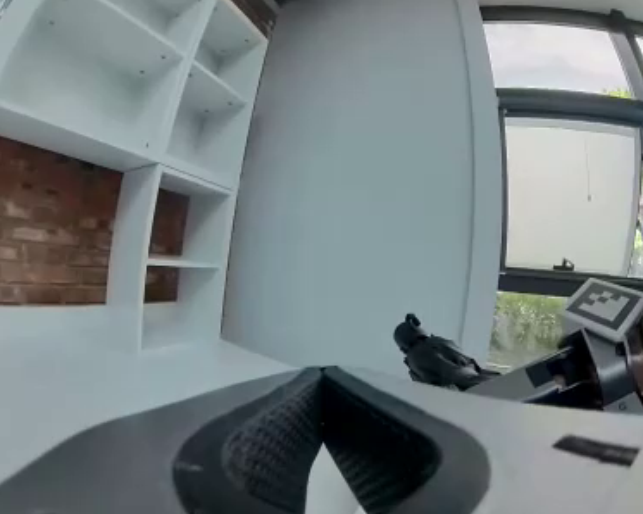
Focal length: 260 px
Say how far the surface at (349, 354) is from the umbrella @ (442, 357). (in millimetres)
765 mm
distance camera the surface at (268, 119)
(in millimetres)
1253 mm
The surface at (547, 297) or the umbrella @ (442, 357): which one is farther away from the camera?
the surface at (547, 297)
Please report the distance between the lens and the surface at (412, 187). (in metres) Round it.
0.94 m
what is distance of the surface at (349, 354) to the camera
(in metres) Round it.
1.00 m
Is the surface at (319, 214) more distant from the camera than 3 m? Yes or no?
no
